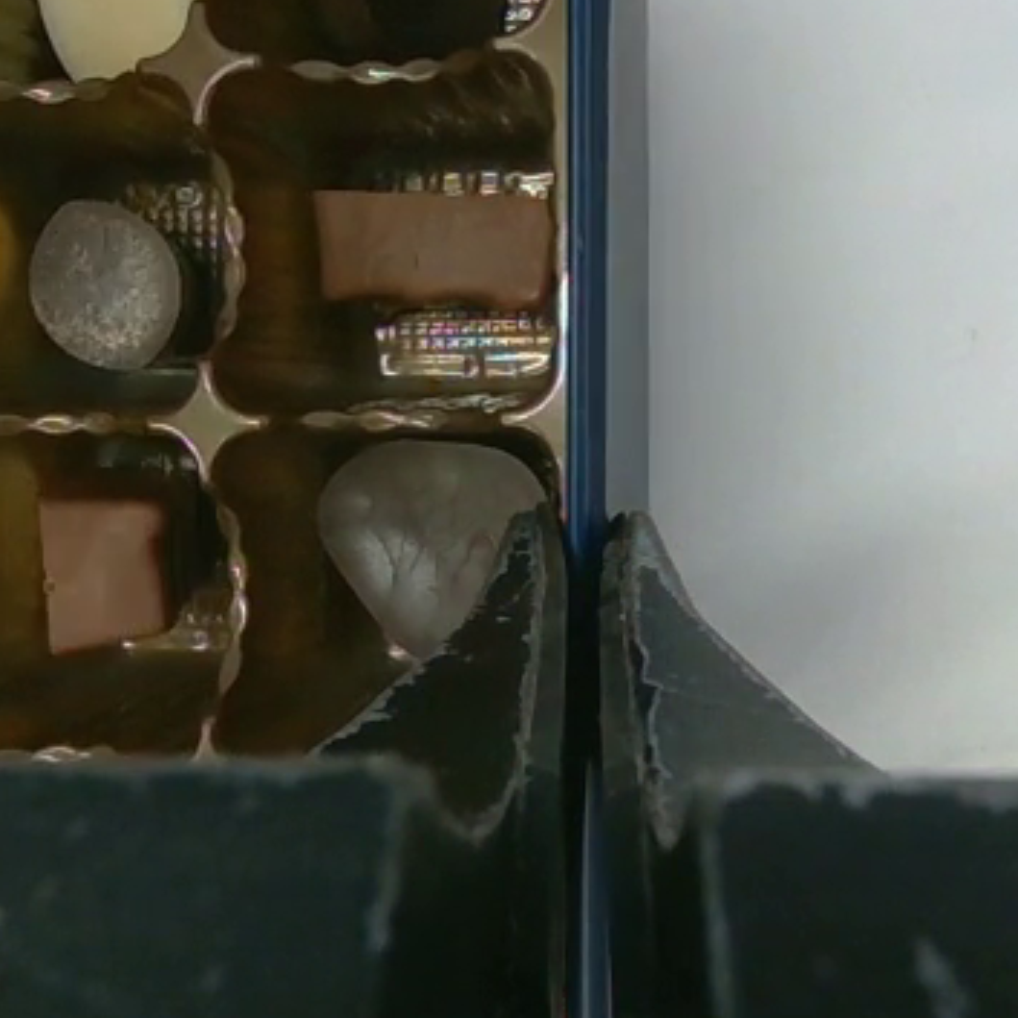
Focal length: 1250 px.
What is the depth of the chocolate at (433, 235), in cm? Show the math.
Real span ≈ 1.6 cm
Endpoints: (431, 304), (435, 195)
Apparent span = sqrt((435 - 431)^2 + (304 - 195)^2) = 109 px
Depth = focal length * real span / apparent span = 1250 * 1.6 / 109 = 18.3 cm
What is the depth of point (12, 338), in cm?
18.4
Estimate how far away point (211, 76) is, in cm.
15.5
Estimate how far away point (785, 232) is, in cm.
24.6
